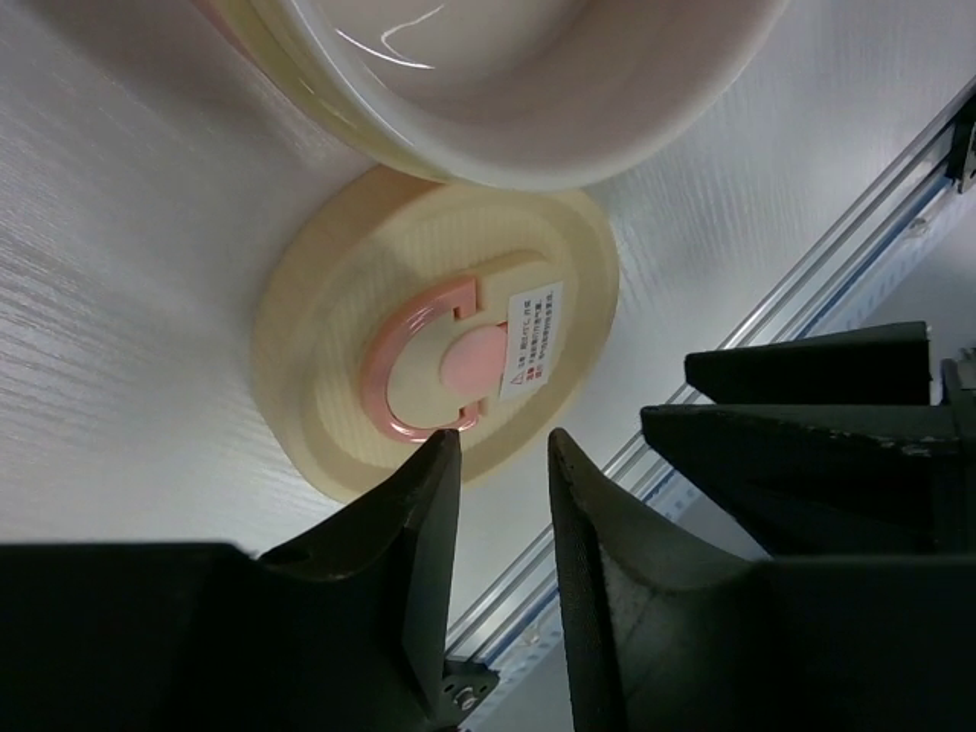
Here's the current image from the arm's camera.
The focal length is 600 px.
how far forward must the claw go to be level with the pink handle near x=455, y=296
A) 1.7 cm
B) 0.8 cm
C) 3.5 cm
C) 3.5 cm
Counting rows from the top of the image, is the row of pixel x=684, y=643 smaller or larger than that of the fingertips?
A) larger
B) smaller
A) larger
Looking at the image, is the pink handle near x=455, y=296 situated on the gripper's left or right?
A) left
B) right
A) left
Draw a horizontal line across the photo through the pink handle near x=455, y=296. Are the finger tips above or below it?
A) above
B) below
B) below
